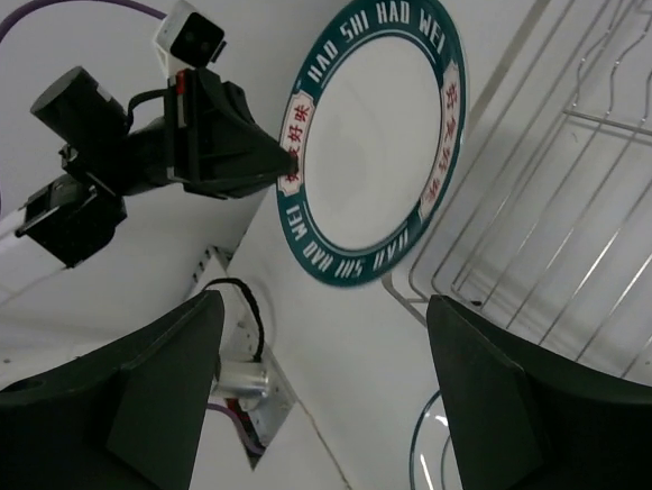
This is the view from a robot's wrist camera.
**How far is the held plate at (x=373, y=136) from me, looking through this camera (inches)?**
It's about 10.7 inches away.

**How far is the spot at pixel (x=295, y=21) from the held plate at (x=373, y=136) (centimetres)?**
Approximately 65.2 centimetres.

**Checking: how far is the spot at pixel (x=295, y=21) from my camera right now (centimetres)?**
That's 81.7 centimetres.

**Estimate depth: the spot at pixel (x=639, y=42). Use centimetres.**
It's about 38.4 centimetres away.

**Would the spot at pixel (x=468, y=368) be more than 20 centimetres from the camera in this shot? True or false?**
false

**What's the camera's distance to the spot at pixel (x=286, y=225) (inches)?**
Around 13.2 inches.

